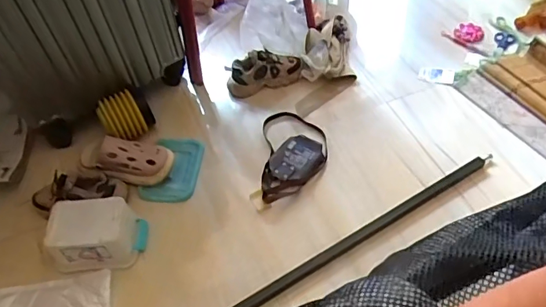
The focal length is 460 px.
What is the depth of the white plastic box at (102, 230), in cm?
93.9
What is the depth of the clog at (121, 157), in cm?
106.3
